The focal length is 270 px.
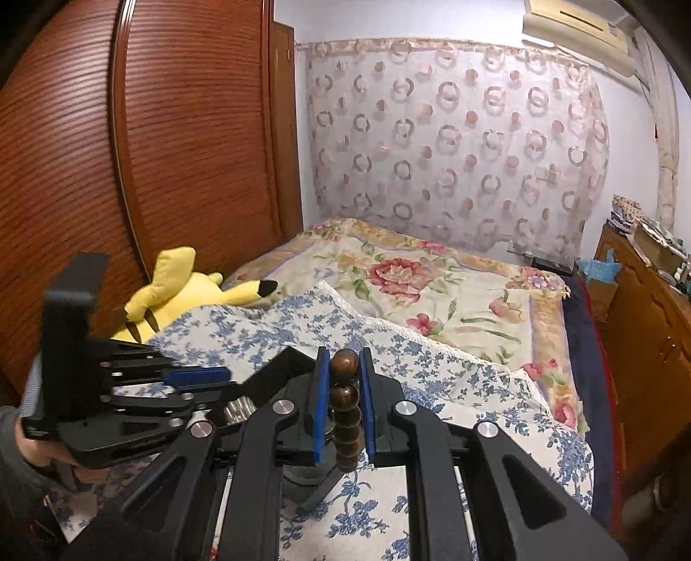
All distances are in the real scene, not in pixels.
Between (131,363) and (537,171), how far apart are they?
207.4cm

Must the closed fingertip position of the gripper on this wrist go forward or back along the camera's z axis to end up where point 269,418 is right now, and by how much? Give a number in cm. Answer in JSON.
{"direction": "back", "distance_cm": 6.1}

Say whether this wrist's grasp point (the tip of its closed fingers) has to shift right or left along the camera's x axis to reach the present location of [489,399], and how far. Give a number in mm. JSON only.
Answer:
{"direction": "right", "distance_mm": 291}

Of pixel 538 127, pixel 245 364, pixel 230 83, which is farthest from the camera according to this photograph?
pixel 538 127

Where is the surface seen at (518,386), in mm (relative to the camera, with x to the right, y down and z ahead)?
(448, 245, 545)

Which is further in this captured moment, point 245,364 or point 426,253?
point 426,253

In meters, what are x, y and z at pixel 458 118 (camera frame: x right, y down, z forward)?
(0.785, -1.181, 1.409)

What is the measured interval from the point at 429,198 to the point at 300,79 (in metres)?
1.459

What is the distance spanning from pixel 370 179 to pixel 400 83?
81.2 cm

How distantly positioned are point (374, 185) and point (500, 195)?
0.967m

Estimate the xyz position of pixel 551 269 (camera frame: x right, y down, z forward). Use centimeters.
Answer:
(148.1, -15.6, 146.5)

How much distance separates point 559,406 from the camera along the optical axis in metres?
0.485

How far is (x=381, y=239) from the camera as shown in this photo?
1.316 m

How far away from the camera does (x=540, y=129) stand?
3.763 feet

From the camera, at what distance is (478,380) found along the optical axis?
50.4cm

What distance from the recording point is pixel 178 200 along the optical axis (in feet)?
2.541

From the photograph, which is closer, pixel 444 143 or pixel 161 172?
pixel 161 172

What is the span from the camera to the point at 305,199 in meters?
2.235

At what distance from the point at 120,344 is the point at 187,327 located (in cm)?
26.3

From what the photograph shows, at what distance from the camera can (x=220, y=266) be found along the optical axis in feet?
3.427

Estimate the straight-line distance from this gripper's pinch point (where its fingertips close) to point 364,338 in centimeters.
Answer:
56.3

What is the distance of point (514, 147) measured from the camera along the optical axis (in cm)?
132.3

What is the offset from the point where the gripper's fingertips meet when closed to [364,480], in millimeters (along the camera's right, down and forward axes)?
(19, 150, 83)

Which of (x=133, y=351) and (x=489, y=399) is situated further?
(x=489, y=399)

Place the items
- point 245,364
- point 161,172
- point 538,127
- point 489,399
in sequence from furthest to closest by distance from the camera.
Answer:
point 538,127
point 161,172
point 489,399
point 245,364

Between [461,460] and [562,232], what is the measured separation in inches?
82.01

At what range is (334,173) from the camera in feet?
6.735
